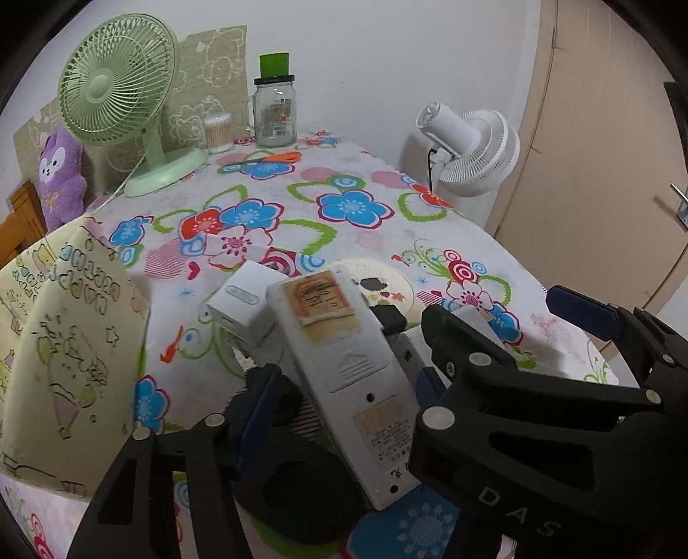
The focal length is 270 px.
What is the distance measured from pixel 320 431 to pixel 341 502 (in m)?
0.043

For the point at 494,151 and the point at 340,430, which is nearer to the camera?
the point at 340,430

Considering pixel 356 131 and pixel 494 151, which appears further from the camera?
pixel 356 131

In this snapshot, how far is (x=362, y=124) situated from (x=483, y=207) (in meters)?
0.793

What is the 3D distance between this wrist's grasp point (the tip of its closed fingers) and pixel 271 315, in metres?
0.063

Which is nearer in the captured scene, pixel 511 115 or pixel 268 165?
pixel 268 165

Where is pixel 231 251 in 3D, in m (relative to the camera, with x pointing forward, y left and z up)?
(0.220, 0.104, 0.044)

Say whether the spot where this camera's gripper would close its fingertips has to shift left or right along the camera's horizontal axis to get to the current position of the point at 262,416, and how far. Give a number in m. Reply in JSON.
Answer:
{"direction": "left", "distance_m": 0.028}

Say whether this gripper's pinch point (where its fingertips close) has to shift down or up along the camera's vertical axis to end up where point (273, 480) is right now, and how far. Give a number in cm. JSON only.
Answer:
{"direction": "down", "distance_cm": 5.1}

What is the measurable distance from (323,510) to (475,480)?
8.9 cm

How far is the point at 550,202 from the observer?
0.793 meters

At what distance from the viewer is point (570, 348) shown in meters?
0.169

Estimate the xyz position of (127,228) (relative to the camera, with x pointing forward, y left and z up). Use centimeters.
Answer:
(24.9, 29.0, 9.5)

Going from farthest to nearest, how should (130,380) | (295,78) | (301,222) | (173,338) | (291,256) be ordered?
(295,78), (301,222), (291,256), (173,338), (130,380)

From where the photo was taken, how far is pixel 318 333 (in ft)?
0.345

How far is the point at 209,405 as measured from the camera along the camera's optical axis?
133 mm

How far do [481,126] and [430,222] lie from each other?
21.15 inches

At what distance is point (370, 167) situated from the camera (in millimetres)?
360

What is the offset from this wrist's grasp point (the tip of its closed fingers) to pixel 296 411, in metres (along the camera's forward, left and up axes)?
(0.005, 0.027, -0.027)

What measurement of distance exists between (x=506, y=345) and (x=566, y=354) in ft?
0.228

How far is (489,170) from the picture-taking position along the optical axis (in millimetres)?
516

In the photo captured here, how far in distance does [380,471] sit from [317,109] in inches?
26.81

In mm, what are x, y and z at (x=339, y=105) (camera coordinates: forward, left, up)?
(525, 19, 485)

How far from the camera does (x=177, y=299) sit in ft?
0.597

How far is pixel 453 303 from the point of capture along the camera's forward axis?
0.625ft

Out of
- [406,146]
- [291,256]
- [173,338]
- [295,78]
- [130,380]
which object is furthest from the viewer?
[406,146]

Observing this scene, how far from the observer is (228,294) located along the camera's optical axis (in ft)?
0.515
